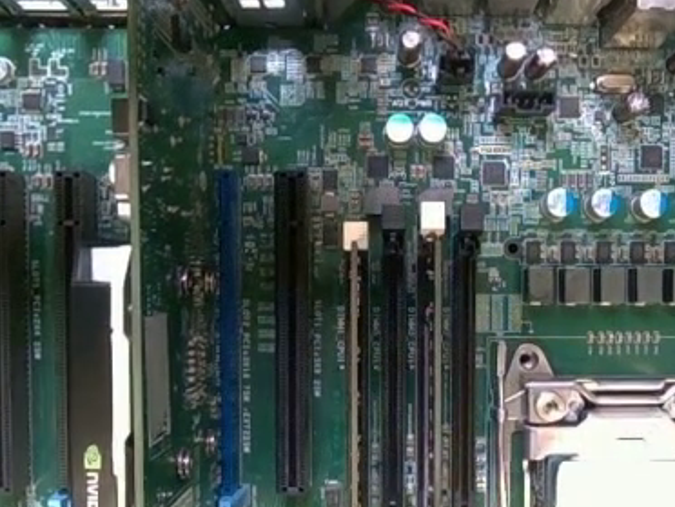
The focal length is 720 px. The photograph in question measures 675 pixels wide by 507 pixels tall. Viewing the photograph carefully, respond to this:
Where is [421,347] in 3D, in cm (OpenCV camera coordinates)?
(2.4, 2.7, 20.1)

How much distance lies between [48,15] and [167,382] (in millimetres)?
119

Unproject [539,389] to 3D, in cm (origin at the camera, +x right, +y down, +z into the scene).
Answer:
(5.7, 3.9, 19.7)

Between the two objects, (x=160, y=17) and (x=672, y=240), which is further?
(x=672, y=240)

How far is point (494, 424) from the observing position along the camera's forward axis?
0.657 ft

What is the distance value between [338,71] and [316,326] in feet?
0.24

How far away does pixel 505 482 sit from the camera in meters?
0.20

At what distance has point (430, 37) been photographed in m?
0.21

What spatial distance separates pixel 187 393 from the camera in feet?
0.54

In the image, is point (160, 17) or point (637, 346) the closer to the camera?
point (160, 17)

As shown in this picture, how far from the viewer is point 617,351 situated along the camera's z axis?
201 millimetres

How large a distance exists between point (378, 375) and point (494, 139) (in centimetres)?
7.6

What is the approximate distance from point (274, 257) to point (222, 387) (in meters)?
0.04

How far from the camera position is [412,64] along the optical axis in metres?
0.21

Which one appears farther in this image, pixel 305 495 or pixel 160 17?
pixel 305 495

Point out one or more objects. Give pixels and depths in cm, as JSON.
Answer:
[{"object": "motherboard", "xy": [625, 119], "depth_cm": 20.3}, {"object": "CPU socket", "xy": [625, 482], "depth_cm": 19.2}]

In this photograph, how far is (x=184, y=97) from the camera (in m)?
0.17

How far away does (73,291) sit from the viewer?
141mm
